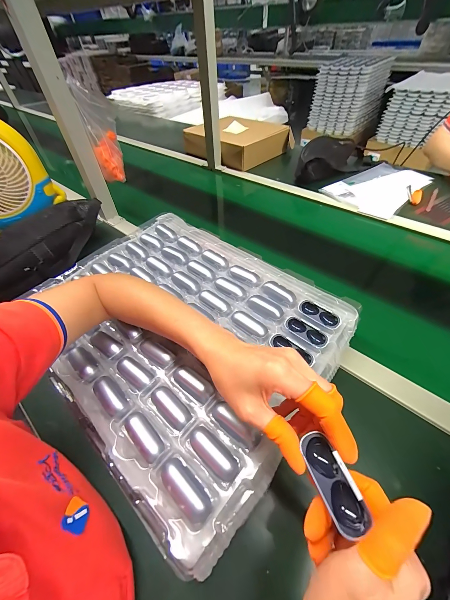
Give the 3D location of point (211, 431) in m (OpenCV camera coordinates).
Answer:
(-0.015, 0.145, 0.275)

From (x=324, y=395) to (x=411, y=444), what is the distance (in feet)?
0.802

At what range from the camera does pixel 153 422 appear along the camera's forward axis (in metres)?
0.283

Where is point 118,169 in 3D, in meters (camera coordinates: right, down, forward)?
(-0.247, -0.300, 0.572)

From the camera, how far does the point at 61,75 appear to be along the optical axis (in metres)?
0.471

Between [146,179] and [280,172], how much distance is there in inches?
20.66

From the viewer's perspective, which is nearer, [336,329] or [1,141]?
[336,329]

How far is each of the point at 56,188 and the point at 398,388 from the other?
856mm

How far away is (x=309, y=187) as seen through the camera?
2.527 feet

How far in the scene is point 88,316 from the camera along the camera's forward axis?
317 mm

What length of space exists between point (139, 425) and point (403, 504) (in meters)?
0.242

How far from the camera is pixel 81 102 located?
522 mm

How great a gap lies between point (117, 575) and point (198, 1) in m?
1.082

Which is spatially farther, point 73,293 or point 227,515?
point 73,293

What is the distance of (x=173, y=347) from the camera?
0.334 m

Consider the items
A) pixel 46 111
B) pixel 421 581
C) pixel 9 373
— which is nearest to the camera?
pixel 421 581

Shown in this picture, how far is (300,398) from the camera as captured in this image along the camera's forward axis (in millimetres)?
172

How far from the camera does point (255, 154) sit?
87.5 cm

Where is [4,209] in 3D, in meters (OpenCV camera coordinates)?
(-0.549, -0.226, 0.617)

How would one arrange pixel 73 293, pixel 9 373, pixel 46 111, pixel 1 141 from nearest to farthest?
pixel 9 373 → pixel 73 293 → pixel 1 141 → pixel 46 111

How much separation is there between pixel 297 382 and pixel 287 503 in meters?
0.198

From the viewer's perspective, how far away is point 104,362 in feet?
1.103
